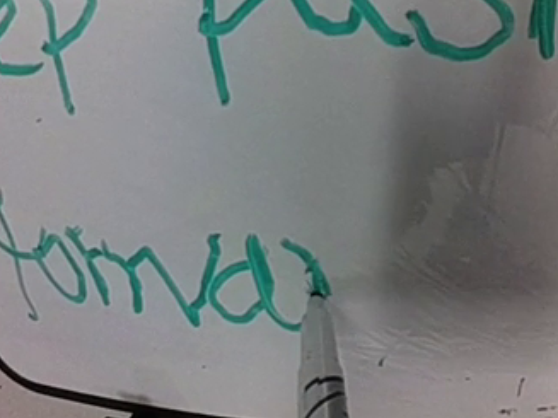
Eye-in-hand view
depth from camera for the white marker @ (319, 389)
~0.111 m.
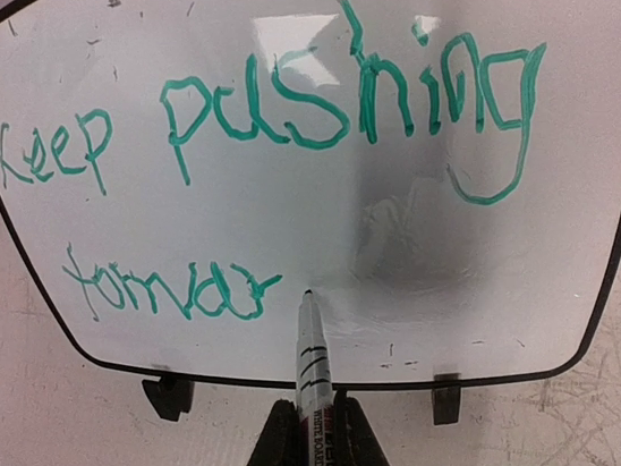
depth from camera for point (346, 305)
~0.160 m.
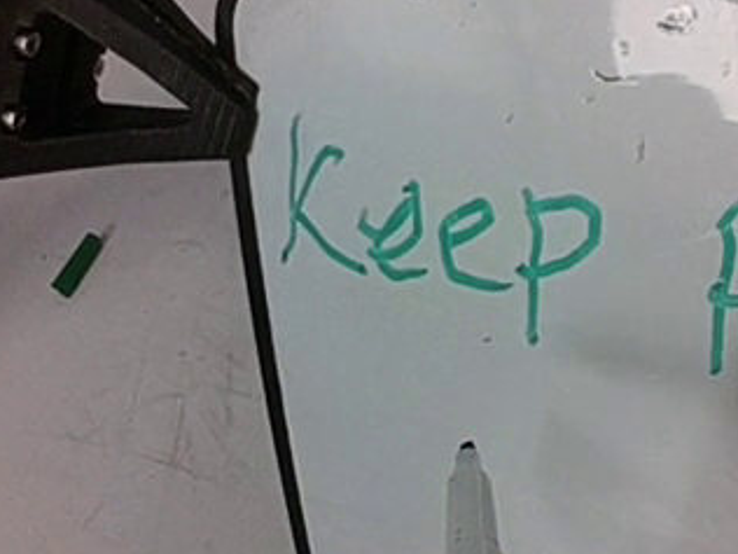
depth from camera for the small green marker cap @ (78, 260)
~0.459 m.
